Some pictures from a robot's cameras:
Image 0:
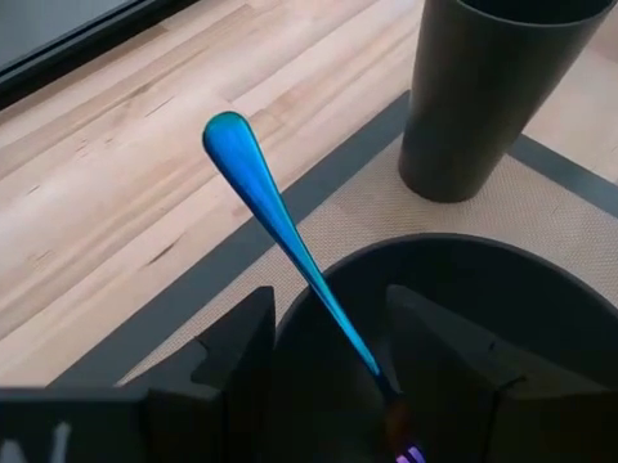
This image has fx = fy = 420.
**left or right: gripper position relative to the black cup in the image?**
left

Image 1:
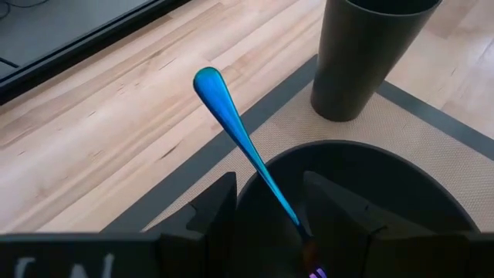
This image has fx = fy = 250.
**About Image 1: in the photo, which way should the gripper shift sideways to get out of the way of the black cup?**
left

